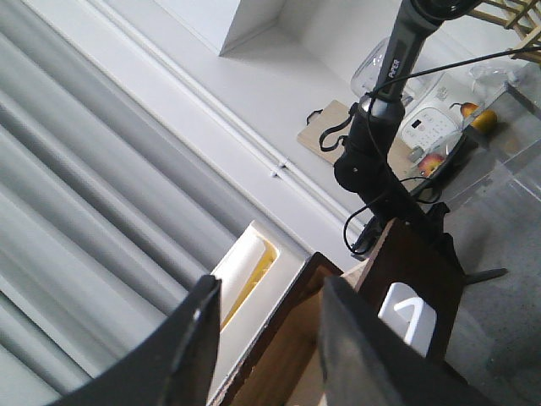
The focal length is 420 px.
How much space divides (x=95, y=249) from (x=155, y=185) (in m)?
0.223

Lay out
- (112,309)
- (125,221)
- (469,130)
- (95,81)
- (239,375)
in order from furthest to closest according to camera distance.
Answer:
(95,81) > (469,130) > (125,221) > (112,309) > (239,375)

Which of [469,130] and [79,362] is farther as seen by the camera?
[469,130]

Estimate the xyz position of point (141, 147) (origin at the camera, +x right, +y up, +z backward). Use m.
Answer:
(-0.353, 0.105, -1.141)

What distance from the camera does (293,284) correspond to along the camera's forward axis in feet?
1.382

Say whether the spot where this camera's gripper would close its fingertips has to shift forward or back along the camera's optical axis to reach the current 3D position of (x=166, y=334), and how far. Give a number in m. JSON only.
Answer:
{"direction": "back", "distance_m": 0.036}

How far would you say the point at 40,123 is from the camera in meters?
1.070

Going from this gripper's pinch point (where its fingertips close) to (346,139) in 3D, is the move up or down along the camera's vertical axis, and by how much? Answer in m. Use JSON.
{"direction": "up", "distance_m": 0.096}

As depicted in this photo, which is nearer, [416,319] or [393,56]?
[416,319]

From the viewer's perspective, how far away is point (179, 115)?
3.995 feet

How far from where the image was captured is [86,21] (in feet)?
4.186

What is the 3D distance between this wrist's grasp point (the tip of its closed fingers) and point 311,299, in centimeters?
33.4

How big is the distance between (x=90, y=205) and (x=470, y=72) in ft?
3.981

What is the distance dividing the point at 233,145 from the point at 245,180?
12.7 cm

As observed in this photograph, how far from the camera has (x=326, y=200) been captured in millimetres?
1206

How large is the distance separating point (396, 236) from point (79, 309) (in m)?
0.729

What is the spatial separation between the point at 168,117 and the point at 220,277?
872 mm

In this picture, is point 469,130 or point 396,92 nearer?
point 396,92

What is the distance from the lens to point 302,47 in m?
1.672

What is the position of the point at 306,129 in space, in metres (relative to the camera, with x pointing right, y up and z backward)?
(0.120, 0.189, -1.396)

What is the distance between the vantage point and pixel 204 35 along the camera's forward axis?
1.418 meters

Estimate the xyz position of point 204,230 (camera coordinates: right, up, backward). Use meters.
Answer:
(-0.166, -0.111, -1.038)

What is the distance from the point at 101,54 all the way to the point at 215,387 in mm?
1137

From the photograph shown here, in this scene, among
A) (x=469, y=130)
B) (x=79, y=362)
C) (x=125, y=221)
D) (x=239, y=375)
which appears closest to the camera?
(x=239, y=375)

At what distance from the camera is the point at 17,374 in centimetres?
70.8

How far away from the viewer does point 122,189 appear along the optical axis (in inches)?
41.27

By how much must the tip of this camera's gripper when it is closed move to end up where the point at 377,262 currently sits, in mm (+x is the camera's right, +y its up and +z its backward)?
(82, -26, -204)
